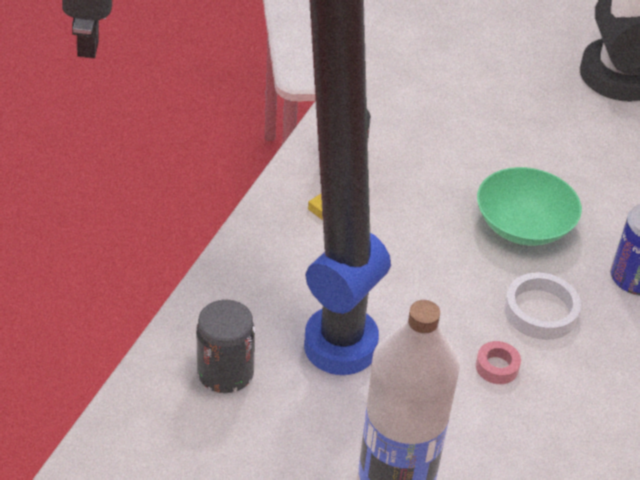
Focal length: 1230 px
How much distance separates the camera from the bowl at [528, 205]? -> 1.75 meters.
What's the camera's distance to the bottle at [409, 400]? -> 1.22 meters.
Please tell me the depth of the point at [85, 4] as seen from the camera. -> 1.44 meters.
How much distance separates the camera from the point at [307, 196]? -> 1.75 meters.
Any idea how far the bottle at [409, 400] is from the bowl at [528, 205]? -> 0.61 meters.
